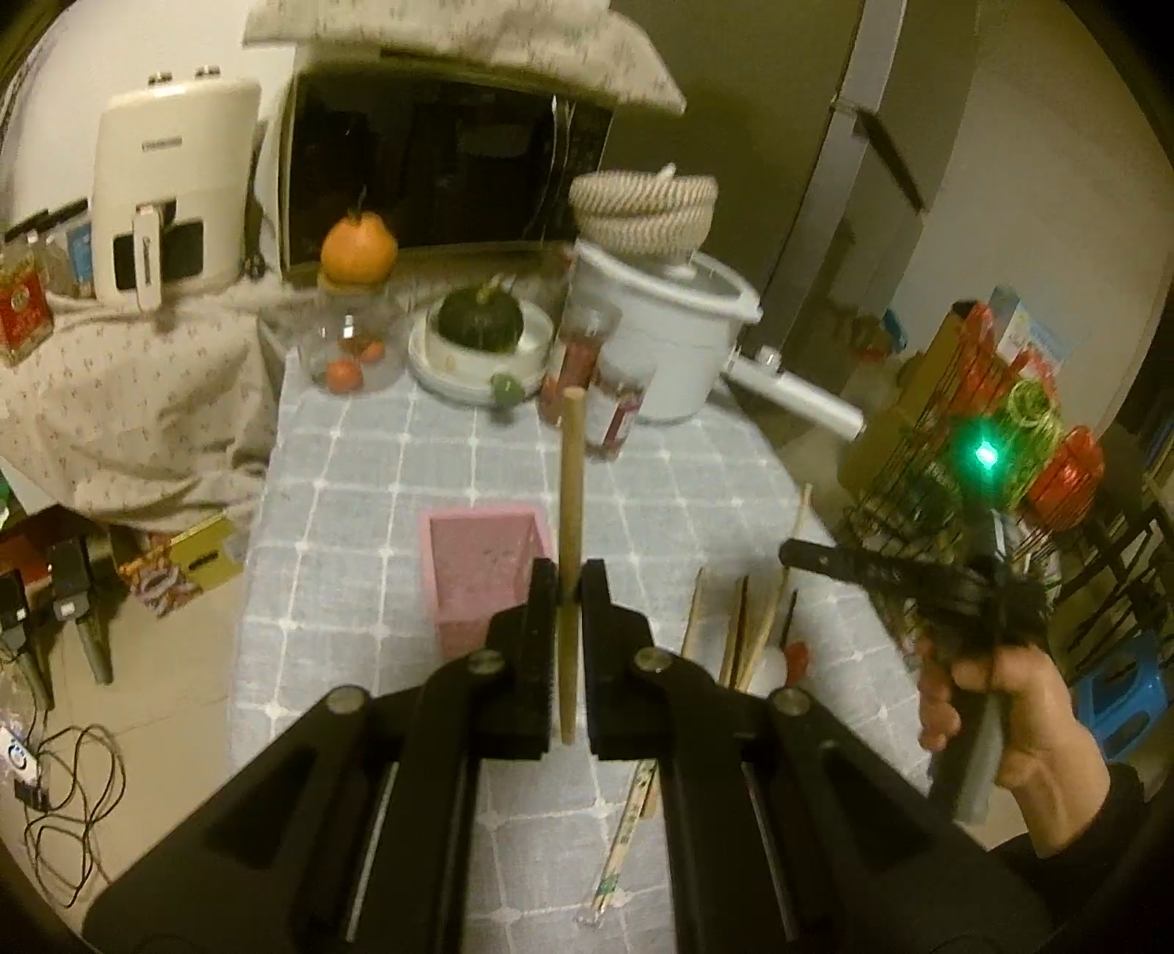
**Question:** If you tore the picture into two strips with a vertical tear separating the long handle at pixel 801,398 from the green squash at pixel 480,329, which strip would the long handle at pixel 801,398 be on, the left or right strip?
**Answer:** right

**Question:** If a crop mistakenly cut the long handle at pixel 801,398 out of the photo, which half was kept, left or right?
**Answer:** left

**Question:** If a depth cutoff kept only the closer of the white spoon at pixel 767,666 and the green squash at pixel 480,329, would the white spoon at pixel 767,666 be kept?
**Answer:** yes

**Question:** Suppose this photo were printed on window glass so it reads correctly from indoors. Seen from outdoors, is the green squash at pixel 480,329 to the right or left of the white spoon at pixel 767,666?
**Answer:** right

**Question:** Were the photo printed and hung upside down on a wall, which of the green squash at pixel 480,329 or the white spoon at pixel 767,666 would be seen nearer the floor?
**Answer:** the green squash

